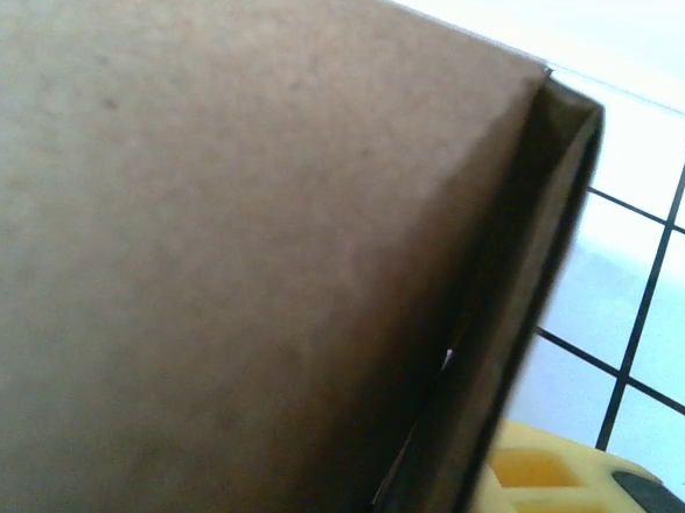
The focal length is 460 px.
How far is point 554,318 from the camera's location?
20.4cm

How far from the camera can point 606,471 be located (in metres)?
0.06

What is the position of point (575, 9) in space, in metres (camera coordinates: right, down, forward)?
(0.163, -0.173, 0.316)

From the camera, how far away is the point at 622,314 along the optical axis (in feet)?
0.68

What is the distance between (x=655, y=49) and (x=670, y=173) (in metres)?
0.10

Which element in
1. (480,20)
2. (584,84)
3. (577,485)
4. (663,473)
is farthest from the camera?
(480,20)

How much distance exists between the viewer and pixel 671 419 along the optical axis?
0.589ft

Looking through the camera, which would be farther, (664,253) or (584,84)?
(584,84)

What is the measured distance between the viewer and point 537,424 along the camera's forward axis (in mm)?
177

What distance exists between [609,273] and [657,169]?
0.09 m

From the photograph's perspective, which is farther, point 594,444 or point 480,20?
point 480,20

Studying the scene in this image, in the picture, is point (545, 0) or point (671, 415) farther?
point (545, 0)

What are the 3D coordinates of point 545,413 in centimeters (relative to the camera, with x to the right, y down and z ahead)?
(8.0, 6.2, 17.9)

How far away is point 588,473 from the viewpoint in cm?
6.1

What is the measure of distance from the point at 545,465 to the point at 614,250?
0.636 ft

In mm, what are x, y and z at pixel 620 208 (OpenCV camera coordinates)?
(150, -26, 243)

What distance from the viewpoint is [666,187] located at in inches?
9.99

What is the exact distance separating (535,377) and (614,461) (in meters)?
0.13

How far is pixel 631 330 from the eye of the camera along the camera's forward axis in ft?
0.66

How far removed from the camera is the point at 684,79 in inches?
11.96

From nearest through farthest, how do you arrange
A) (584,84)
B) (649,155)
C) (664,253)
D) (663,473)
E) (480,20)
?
(663,473) → (664,253) → (649,155) → (584,84) → (480,20)

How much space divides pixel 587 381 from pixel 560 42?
10.20 inches

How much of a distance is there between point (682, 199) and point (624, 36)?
13.4cm
